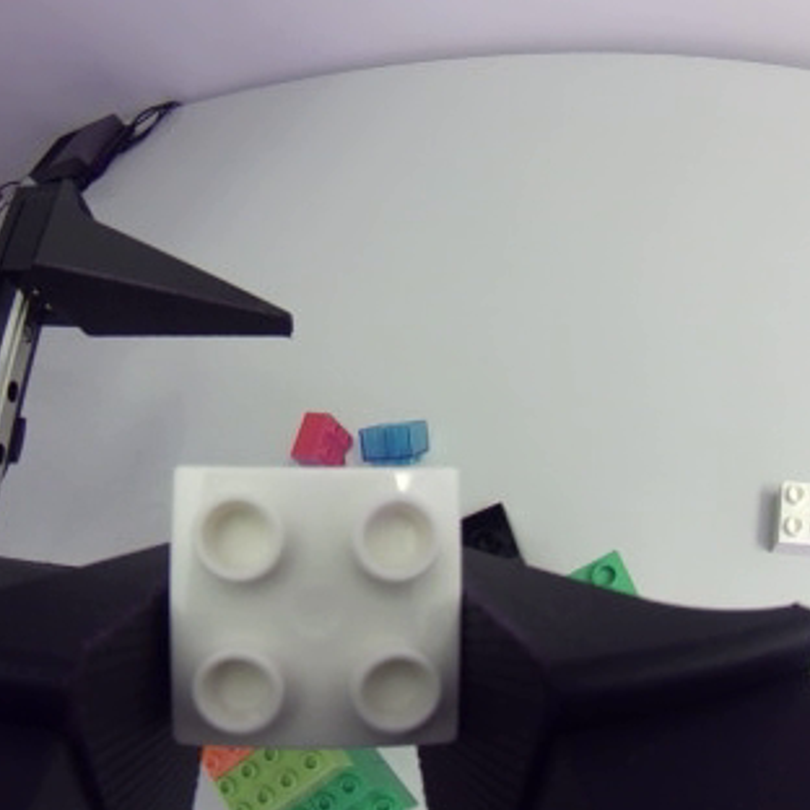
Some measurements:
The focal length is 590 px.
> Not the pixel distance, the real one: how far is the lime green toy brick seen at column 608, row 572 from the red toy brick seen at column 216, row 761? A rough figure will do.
0.20 m
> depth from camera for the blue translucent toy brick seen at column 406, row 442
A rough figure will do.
0.33 m
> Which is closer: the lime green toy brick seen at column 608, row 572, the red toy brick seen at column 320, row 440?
The lime green toy brick
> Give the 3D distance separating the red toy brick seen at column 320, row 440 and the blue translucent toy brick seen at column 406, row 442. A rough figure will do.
0.06 m
